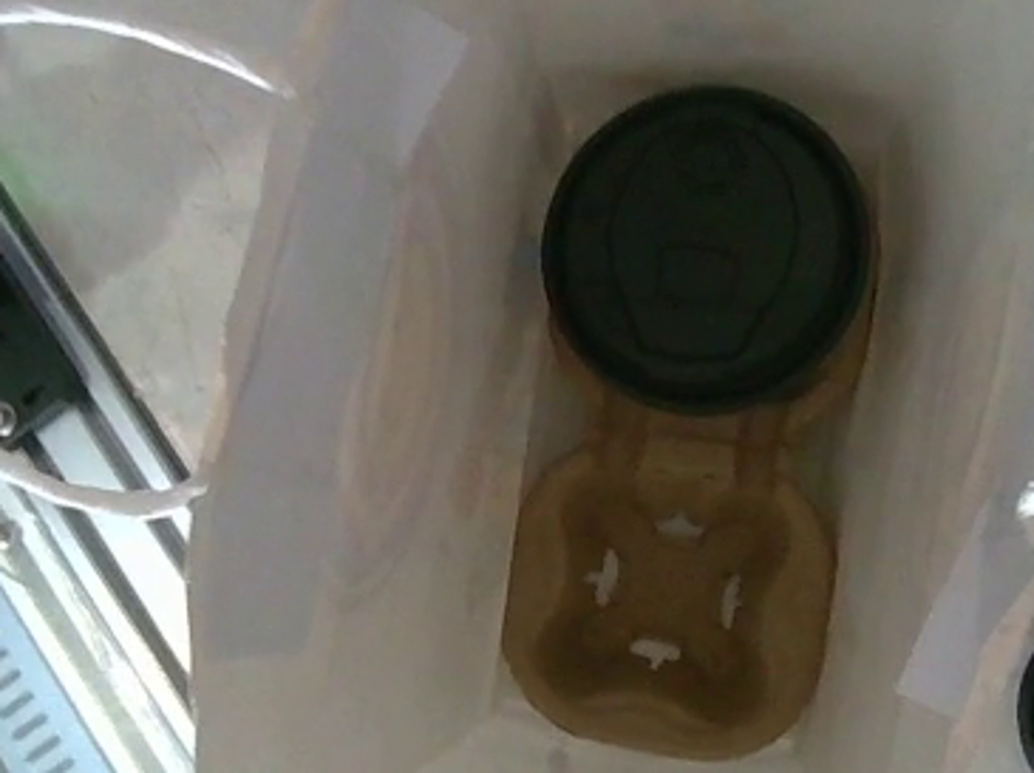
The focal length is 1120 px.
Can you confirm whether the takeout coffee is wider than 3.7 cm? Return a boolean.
true
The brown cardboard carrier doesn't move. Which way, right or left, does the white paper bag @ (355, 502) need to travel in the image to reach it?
right
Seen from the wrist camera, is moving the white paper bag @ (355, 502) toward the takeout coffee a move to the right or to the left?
right
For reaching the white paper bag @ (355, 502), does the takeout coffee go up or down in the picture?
down
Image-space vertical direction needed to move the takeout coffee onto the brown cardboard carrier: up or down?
down
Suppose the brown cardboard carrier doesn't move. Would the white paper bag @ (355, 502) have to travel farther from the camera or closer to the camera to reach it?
farther
